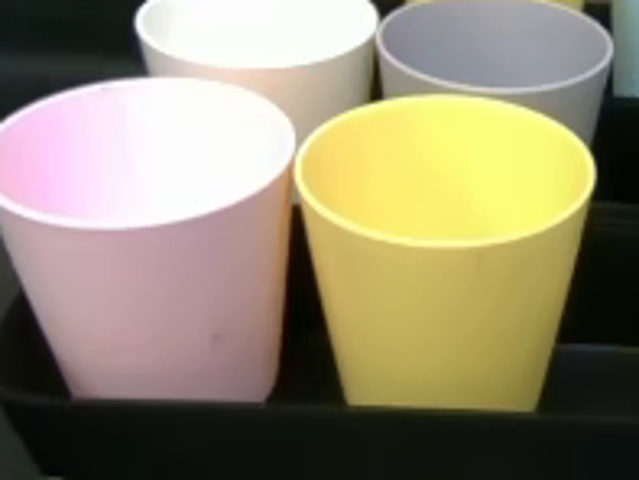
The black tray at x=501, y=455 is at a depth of 26.2 centimeters.
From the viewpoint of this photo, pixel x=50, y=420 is 27.7 centimeters away.
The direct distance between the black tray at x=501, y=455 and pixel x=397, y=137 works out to 9.0 centimeters.
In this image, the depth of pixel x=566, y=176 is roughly 27.2 centimeters.
